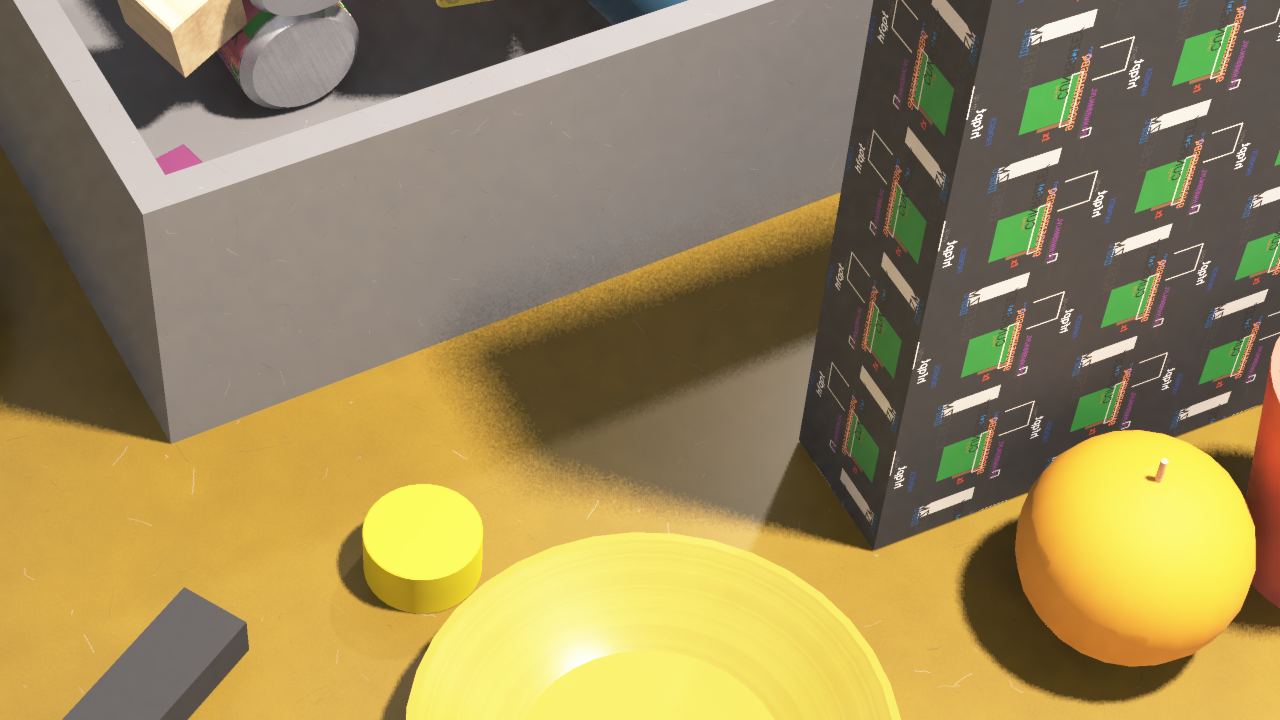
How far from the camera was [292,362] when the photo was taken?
36.76 inches

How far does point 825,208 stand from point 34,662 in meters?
0.36

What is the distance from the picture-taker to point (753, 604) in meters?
0.88

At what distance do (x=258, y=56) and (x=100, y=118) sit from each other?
0.15 m

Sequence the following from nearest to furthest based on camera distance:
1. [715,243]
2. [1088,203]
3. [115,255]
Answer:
[1088,203], [115,255], [715,243]

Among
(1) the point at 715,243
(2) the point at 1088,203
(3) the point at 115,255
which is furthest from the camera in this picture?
(1) the point at 715,243

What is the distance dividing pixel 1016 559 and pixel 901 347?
0.09m

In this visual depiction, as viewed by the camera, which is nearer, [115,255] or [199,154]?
[115,255]

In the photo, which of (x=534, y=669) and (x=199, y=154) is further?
(x=199, y=154)

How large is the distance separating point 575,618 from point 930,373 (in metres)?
0.15

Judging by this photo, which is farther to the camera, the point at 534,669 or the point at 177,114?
the point at 177,114

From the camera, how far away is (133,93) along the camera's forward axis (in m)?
1.05

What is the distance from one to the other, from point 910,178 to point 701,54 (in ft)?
0.50

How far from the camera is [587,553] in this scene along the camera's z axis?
2.891 feet

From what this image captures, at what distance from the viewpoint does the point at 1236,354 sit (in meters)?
0.94

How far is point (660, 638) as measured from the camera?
2.887ft

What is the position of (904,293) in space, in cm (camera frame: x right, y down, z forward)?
(8.6, -2.2, 83.0)

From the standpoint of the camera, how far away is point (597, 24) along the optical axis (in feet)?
3.58

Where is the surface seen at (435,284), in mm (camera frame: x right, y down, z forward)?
(-76, -28, 945)

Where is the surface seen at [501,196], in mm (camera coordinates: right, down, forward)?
(-51, -60, 929)

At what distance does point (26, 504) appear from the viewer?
909 mm

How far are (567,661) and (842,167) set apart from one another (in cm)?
26.0

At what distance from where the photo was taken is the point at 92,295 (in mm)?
965
